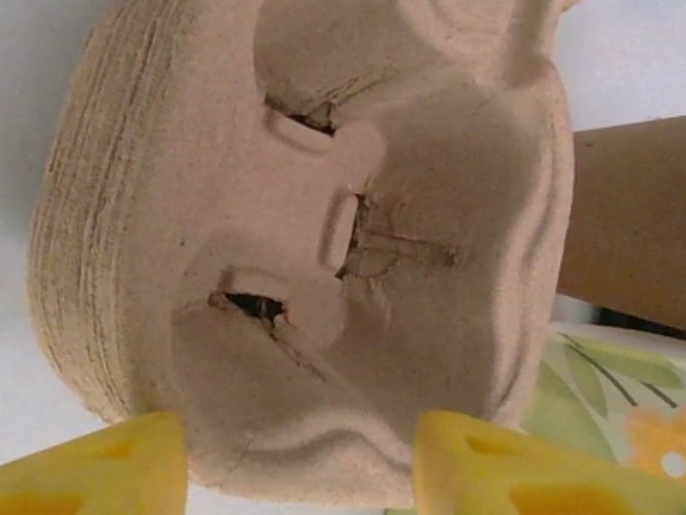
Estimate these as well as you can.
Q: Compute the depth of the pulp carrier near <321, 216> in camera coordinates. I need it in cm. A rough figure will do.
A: Estimated at 16cm.
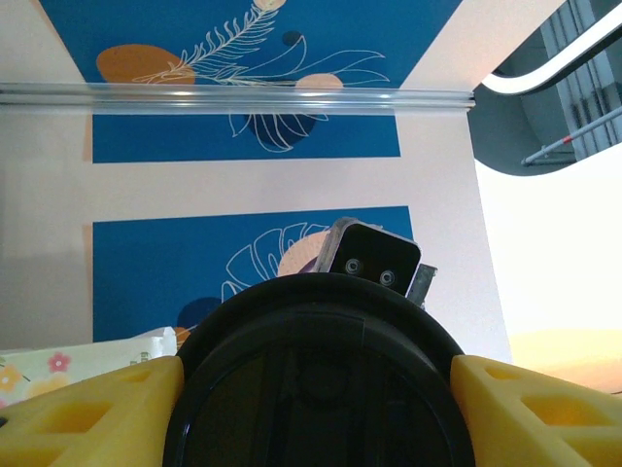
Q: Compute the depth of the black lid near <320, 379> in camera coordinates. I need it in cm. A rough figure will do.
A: Estimated at 8cm.
